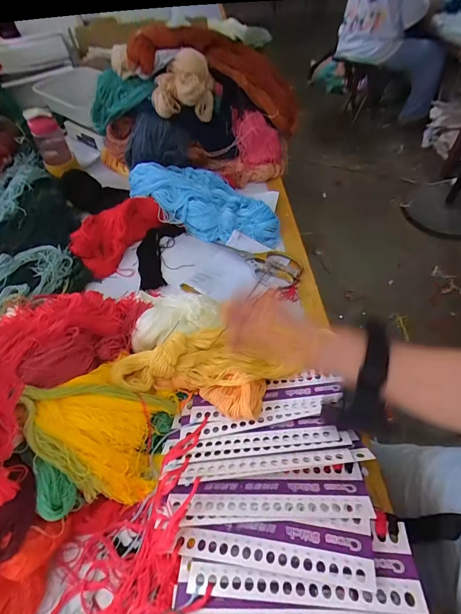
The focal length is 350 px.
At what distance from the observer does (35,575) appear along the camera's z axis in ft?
1.405

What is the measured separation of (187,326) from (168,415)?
0.490ft

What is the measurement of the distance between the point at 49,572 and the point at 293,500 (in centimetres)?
32.4

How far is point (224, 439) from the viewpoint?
49.3cm

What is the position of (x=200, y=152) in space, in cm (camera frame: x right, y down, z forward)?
(-8.5, -43.6, 98.8)

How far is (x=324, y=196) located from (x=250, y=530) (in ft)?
7.504

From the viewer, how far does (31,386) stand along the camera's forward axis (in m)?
0.453

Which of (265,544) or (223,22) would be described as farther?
(223,22)

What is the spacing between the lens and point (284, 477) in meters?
0.453

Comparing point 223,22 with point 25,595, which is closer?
point 25,595

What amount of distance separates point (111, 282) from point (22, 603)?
0.535 metres

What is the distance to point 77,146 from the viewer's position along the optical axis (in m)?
1.166

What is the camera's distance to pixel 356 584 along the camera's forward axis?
361mm

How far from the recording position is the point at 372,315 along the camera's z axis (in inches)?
61.06

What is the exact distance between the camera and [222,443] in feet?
1.595

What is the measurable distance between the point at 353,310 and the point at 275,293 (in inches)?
37.97

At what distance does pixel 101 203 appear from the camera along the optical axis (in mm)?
1008

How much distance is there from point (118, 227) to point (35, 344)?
41.7 centimetres

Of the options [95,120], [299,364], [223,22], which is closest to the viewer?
[299,364]

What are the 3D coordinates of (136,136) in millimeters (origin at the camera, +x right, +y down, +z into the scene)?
(-244, -444, 912)

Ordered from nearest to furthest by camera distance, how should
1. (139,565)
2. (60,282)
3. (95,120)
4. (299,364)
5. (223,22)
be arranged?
1. (139,565)
2. (299,364)
3. (60,282)
4. (95,120)
5. (223,22)

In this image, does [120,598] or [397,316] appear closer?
[120,598]

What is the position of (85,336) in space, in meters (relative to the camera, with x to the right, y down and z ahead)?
(-0.231, 0.047, 0.555)
